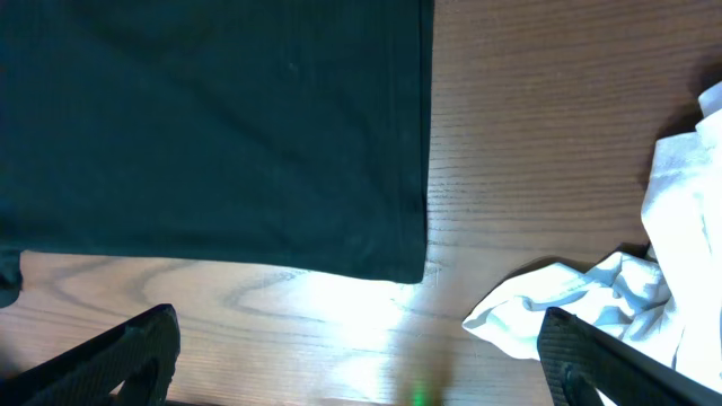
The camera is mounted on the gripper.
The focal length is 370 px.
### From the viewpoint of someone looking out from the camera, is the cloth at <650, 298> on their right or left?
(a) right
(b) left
(a) right

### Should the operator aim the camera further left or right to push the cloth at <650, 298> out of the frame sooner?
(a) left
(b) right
(a) left

